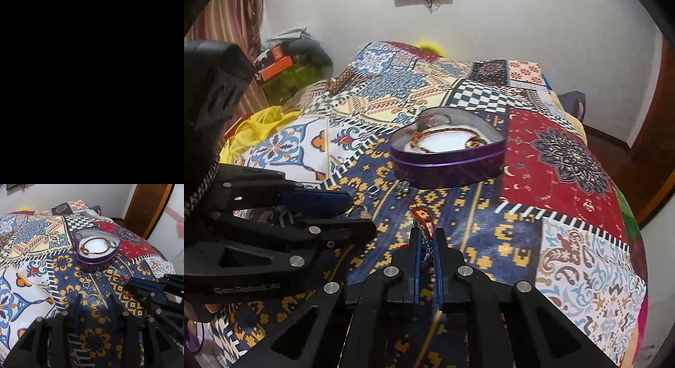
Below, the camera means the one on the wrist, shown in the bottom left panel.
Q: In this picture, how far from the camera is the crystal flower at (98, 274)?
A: 149 millimetres
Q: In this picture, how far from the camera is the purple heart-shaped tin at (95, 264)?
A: 131 millimetres
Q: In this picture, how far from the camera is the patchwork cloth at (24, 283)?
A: 109 millimetres
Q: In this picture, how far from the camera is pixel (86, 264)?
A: 133 millimetres
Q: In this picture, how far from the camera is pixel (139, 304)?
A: 118 millimetres
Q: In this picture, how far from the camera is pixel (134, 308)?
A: 114 millimetres
